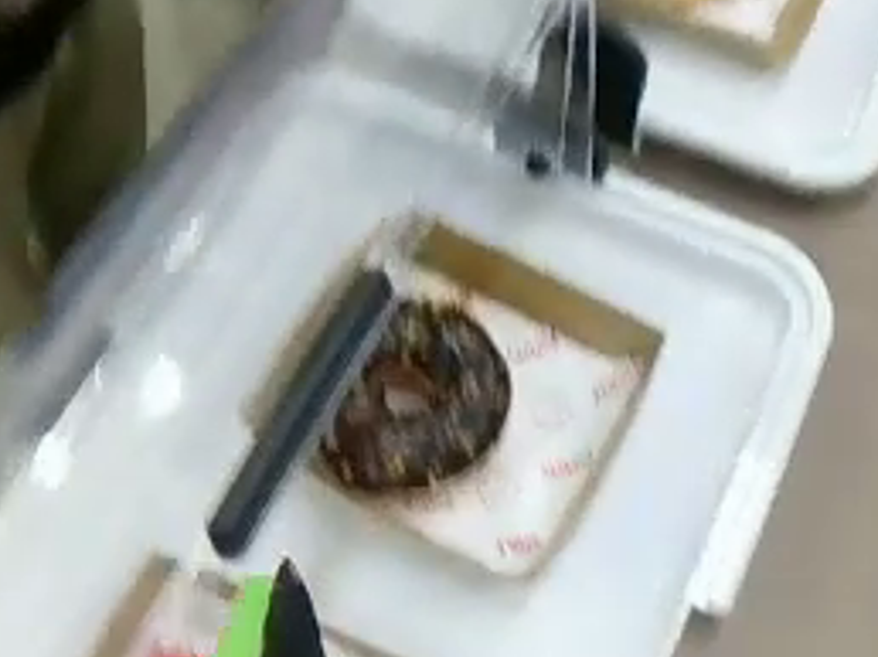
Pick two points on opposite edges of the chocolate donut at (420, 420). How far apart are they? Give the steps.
Real size: about 8.6 cm
Edge pixels: (381, 491), (474, 321)
Size in pixels = sqrt((474 - 381)^2 + (491 - 321)^2) = 194 px
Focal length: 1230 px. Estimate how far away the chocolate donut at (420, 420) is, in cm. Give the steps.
Depth = focal length * real size / size in pixels = 1230 * 8.6 / 194 = 54.5 cm
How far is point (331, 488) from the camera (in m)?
0.502
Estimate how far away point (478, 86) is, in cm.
41.8
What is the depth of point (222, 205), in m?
0.480
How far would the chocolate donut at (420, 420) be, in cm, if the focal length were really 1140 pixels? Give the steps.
Depth = focal length * real size / size in pixels = 1140 * 8.6 / 194 = 50.5 cm
